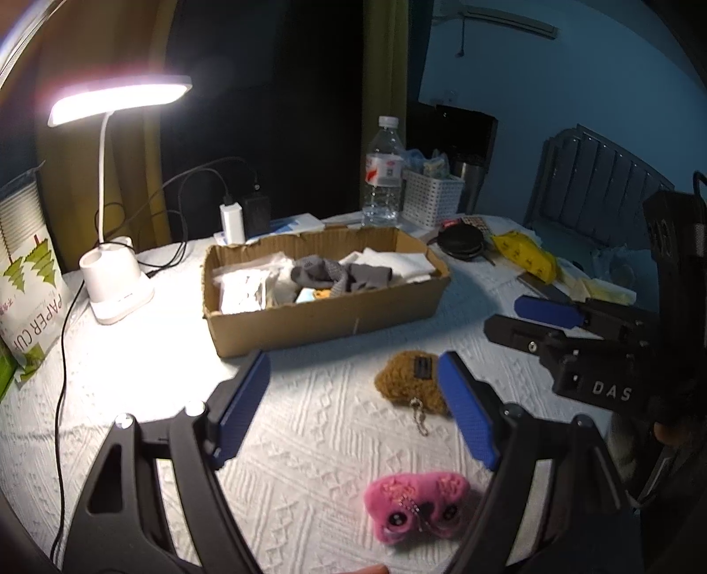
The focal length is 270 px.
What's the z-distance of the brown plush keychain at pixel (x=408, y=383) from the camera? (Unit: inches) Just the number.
8.5
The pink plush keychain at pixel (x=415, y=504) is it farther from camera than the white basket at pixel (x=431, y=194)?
no
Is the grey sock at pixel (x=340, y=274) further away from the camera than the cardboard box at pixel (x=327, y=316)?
yes
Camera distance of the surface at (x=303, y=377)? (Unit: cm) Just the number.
24.1
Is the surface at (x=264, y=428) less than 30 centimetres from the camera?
yes
